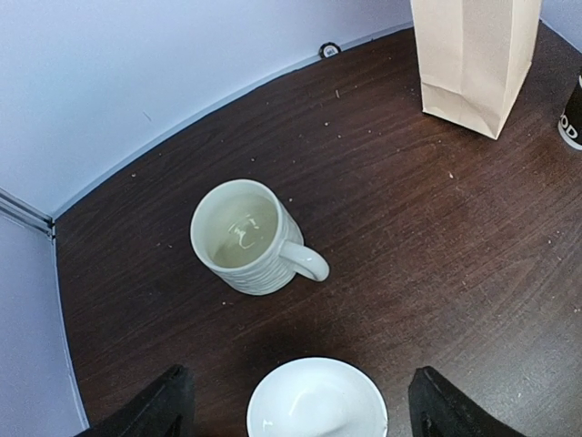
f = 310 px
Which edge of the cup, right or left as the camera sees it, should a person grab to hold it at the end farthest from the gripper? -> left
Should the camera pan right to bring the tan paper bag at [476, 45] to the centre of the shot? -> yes
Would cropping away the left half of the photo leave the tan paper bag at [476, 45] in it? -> yes
